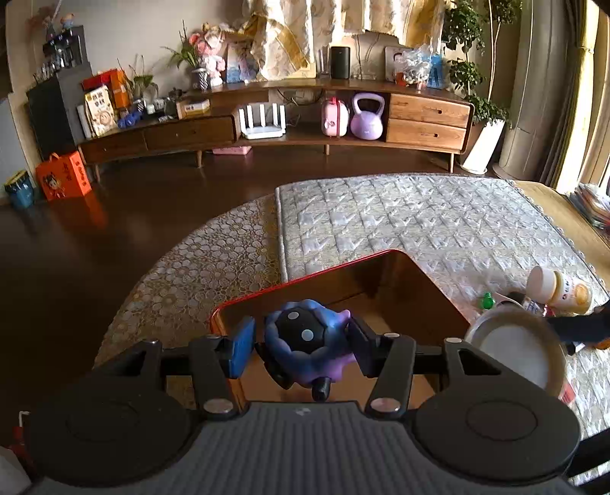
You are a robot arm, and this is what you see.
- Between the pebble-pattern cover @ <198, 267> and the purple kettlebell @ <367, 118>, which is at greater depth?
= purple kettlebell
- Distance from the red-rimmed box @ <343, 267> to pixel <284, 245> in centimetres?
= 12.7
- Compute the depth of the quilted grey mat @ <419, 221> in camera coordinates. Report lengths in centimetres.
= 39.3
- Which is nearest the camera out of pixel <170, 227> and the red-rimmed box @ <343, 267>?
= red-rimmed box @ <343, 267>
